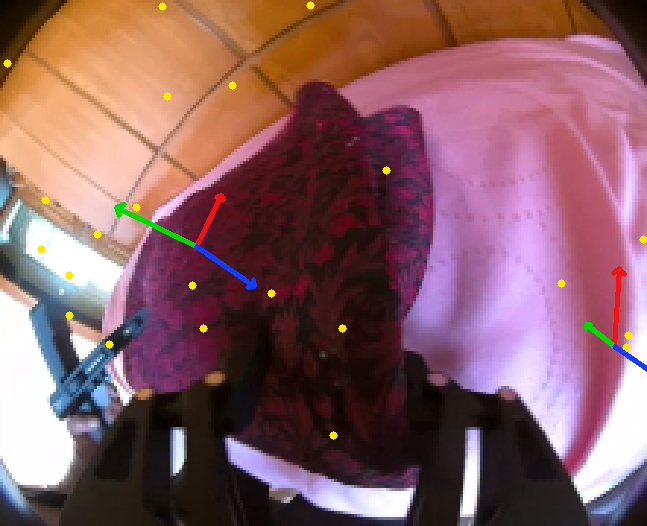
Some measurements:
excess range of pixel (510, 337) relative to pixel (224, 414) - 2 cm
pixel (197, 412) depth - 6 cm
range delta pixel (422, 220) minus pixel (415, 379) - 5 cm
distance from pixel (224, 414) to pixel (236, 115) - 63 cm
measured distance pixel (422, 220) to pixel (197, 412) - 13 cm
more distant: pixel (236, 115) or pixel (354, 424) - pixel (236, 115)
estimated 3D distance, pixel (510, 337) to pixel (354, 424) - 8 cm
